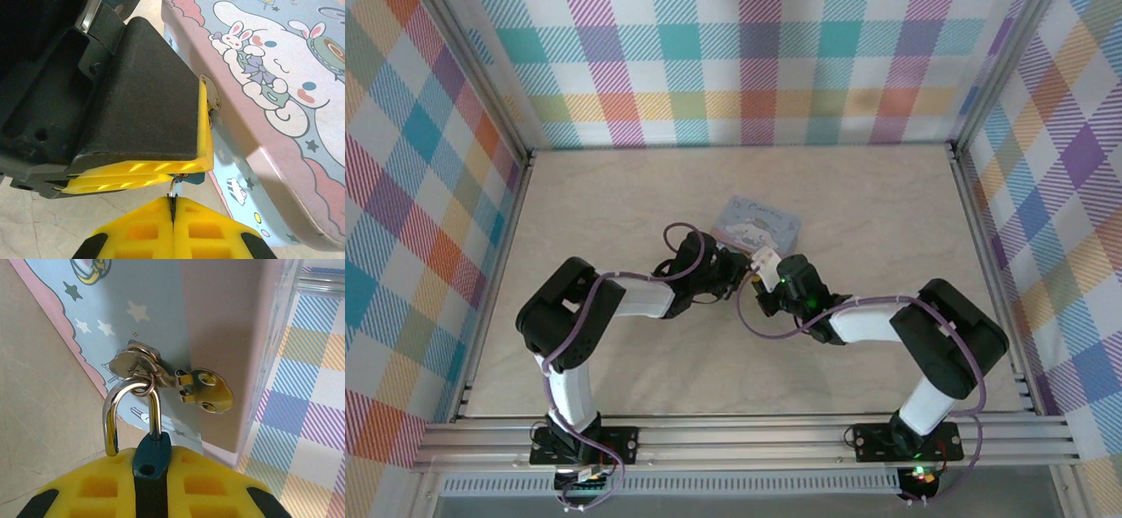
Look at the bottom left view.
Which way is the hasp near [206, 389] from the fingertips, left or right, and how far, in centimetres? Around 1.4 cm to the right.
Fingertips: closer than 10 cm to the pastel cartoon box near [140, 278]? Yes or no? Yes
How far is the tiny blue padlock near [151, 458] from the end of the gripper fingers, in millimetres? The gap is 19 mm.
